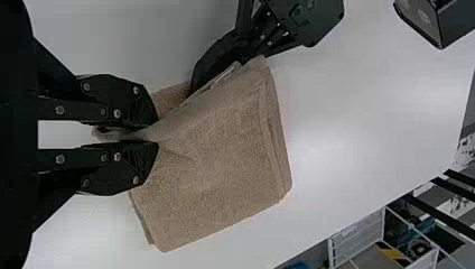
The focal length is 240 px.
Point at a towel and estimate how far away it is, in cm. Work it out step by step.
Pixel: (220, 178)
Edge pixels: (175, 85), (235, 223)
Size in pixels = sqrt((235 - 175)**2 + (223 - 85)**2) = 150 px
True size ~ 18.6 cm
Distance from the camera = focal length * true size / size in pixels = 240 * 18.6 / 150 = 29.8 cm
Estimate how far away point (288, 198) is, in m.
0.405
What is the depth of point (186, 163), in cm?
25.9
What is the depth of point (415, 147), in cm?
49.6
